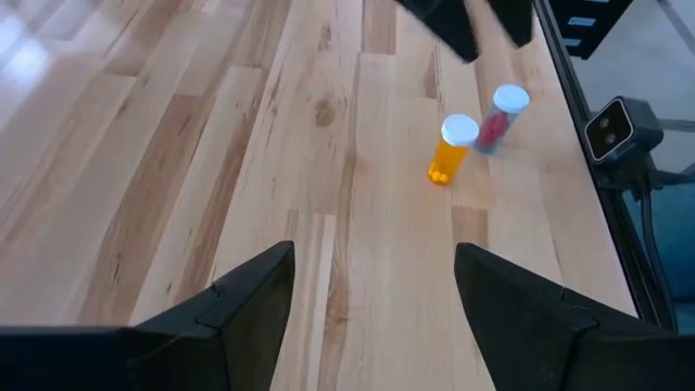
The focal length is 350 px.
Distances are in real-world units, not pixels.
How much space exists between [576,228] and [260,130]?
290 millimetres

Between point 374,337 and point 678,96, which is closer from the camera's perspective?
point 374,337

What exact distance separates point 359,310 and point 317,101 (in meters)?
0.208

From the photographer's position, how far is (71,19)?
0.401m

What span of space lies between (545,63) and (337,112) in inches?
9.97

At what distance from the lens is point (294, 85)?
1.189 feet

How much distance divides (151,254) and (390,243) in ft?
0.597

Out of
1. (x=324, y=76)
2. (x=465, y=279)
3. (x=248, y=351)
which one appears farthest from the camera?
(x=324, y=76)

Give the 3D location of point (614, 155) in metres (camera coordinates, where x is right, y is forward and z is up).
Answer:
(0.225, 0.296, 0.036)

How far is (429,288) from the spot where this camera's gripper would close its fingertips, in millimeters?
165

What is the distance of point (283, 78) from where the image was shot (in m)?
0.368

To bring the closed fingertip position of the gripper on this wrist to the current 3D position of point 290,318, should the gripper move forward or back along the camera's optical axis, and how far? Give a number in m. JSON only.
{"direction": "forward", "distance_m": 0.135}

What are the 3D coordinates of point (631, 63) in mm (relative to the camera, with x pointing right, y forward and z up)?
(1405, 1737, 675)

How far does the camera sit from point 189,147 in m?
0.316

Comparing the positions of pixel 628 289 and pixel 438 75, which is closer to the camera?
pixel 628 289

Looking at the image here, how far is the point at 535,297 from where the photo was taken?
0.071 metres

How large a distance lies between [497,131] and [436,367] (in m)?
0.199

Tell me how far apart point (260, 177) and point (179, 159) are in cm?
7.5

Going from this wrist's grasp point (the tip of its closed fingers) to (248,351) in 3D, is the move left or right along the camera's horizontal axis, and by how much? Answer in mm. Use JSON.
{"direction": "left", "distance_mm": 30}

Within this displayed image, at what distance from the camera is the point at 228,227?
0.278 metres

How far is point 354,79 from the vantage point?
0.372 meters

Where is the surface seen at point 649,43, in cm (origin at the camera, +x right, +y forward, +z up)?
(157.5, 182.9, 81.2)

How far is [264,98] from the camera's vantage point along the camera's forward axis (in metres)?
0.351

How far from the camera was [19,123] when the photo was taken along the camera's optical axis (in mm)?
320

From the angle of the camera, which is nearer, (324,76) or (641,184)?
(641,184)

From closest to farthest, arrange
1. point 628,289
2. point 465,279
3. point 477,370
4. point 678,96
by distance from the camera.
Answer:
point 465,279
point 477,370
point 628,289
point 678,96

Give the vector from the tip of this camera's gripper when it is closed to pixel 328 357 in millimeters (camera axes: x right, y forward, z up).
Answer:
(-24, 124, -87)
